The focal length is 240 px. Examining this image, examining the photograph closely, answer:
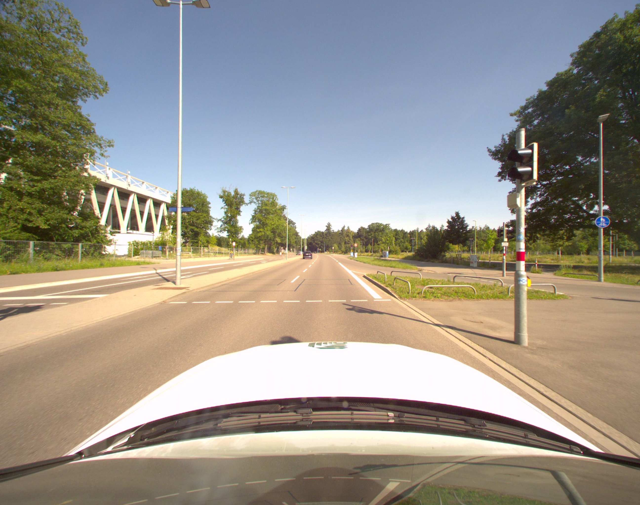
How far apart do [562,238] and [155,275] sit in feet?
139

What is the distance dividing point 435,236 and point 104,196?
99906mm

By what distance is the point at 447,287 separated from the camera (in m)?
9.19

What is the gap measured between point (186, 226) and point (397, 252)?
55.0m

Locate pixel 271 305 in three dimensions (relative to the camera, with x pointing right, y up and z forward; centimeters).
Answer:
(-153, -154, 689)

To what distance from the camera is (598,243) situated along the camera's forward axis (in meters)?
43.6

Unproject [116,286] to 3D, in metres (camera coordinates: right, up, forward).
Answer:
(-9.92, -1.65, 11.41)

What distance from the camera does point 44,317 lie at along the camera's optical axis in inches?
224

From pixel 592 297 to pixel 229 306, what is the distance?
1176cm

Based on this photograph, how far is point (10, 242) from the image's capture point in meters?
18.8

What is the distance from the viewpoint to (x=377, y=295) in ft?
27.0

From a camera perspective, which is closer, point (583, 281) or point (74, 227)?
point (583, 281)

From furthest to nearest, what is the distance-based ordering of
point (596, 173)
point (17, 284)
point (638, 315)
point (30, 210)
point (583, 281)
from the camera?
point (30, 210)
point (596, 173)
point (583, 281)
point (17, 284)
point (638, 315)

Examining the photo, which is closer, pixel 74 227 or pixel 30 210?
pixel 30 210

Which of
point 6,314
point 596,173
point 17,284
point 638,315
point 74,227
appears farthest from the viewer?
point 74,227

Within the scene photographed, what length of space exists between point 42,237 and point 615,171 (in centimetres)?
4352

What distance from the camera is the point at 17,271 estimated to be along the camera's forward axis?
47.8 feet

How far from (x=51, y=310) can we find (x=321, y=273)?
1235 cm

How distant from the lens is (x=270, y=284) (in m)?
11.2

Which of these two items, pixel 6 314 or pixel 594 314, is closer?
pixel 594 314

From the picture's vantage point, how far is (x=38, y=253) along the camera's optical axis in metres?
20.2

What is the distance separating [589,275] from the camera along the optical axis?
14364 millimetres

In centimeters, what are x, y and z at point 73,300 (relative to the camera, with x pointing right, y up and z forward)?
(-824, -161, 787)
